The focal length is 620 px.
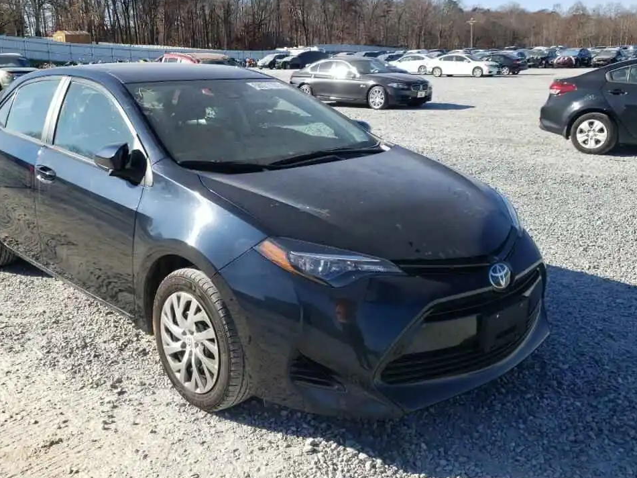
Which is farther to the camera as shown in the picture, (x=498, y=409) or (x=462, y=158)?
(x=462, y=158)

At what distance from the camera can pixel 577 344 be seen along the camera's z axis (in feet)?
12.4

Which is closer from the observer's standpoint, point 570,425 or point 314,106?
point 570,425

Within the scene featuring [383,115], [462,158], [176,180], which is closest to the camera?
[176,180]

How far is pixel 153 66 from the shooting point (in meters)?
4.22

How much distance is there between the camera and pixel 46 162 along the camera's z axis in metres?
3.88

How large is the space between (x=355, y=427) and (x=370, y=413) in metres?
0.40

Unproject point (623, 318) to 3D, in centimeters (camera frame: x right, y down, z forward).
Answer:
(195, 51, 417)

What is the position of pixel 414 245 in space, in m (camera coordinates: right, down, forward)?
(0.42, 0.03, 2.79)

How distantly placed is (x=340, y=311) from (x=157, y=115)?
1747 millimetres

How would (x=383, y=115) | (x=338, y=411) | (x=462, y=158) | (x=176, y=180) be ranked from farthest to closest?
1. (x=383, y=115)
2. (x=462, y=158)
3. (x=176, y=180)
4. (x=338, y=411)

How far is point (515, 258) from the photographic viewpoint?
3043 mm

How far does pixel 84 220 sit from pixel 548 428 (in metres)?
2.68

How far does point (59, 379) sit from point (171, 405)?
713mm

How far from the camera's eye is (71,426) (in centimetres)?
294

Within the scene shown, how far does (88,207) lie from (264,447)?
1.69 meters

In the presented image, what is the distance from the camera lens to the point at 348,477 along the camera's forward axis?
265 centimetres

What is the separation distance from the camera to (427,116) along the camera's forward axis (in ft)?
53.0

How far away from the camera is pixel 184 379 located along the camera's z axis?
3.10 metres

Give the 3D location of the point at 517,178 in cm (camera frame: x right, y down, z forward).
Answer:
(261, -80, 835)

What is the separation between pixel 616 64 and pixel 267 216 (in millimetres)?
9294

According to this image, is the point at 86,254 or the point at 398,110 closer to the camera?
the point at 86,254

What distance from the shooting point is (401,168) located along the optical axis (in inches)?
143
